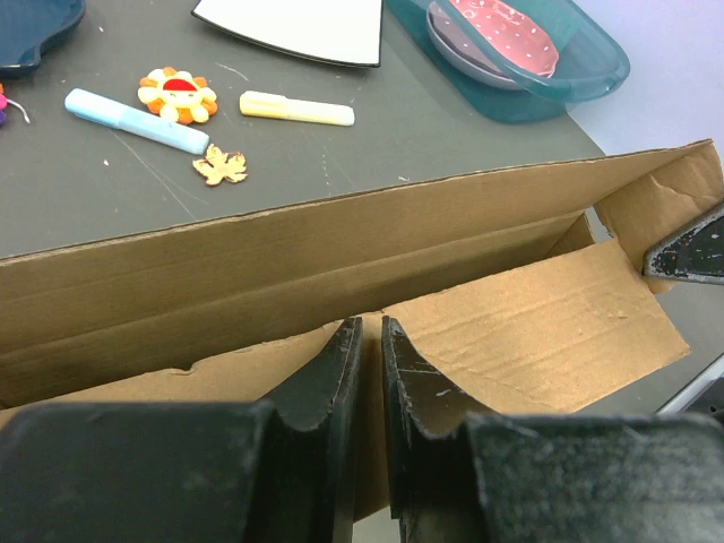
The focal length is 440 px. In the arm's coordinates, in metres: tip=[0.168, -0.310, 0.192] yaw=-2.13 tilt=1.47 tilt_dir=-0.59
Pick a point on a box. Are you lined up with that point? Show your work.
Box: at (539, 317)
Going straight down, the gripper lands at: (370, 329)
Offset right in the image ≈ 0.069 m
Offset up in the image ≈ 0.016 m
Image right, in the arm's axes = (cos(yaw), sin(yaw)) = (cos(-2.13), sin(-2.13)) = (-0.531, -0.848)
Image up, in the arm's axes = (-sin(yaw), cos(yaw)) = (0.848, -0.531)
Move = offset right × image right + offset up × image up = 0.069 × (-0.531, -0.848) + 0.016 × (0.848, -0.531) = (-0.023, -0.067) m
New position = tip + move = (0.168, -0.310) + (-0.023, -0.067) = (0.145, -0.377) m
Distance to move = √((-0.023)² + (-0.067)²) = 0.071 m
Lined up (within 0.02 m)? 0.071 ≥ 0.02, so no
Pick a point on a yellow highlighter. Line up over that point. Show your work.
Yellow highlighter: at (255, 104)
Going straight down, the gripper lands at: (370, 329)
Offset right in the image ≈ -0.074 m
Offset up in the image ≈ 0.316 m
Image right, in the arm's axes = (cos(yaw), sin(yaw)) = (cos(-2.13), sin(-2.13)) = (-0.531, -0.848)
Image up, in the arm's axes = (-sin(yaw), cos(yaw)) = (0.848, -0.531)
Move = offset right × image right + offset up × image up = -0.074 × (-0.531, -0.848) + 0.316 × (0.848, -0.531) = (0.307, -0.105) m
New position = tip + move = (0.168, -0.310) + (0.307, -0.105) = (0.475, -0.415) m
Distance to move = √(0.307² + (-0.105)²) = 0.324 m
Lined up to begin with (within 0.02 m)? 0.324 ≥ 0.02, so no
